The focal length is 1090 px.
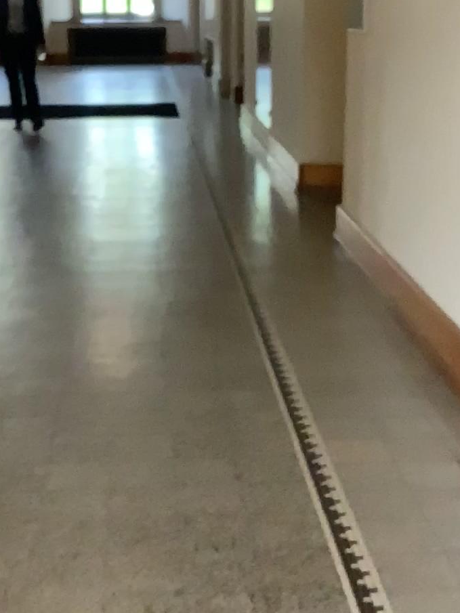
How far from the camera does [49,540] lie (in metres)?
2.98

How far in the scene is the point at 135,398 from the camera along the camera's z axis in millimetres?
4006

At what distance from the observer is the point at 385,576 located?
9.22ft

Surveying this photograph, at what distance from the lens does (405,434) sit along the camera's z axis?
3.68 meters

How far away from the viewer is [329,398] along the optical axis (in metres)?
4.00

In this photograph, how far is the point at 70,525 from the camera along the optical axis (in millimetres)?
3066

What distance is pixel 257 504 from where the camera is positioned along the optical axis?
126 inches

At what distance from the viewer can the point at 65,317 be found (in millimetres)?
4967

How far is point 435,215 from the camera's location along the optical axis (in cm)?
421
